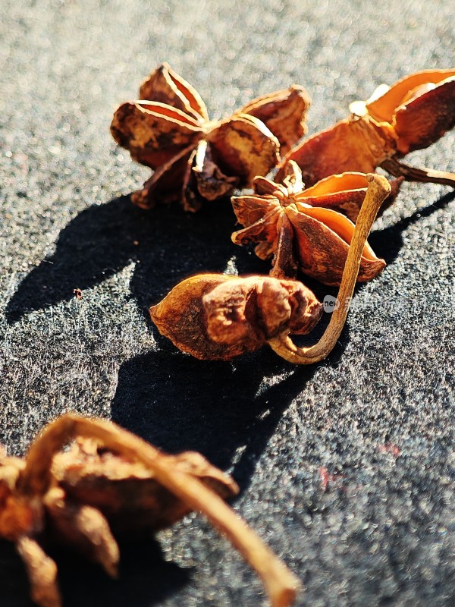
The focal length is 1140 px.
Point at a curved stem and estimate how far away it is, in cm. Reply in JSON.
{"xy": [346, 284], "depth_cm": 13.4}
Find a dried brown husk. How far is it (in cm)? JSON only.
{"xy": [191, 127], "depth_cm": 15.5}
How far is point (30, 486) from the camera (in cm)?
11.0
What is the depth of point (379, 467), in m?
0.123
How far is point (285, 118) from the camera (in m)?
0.154
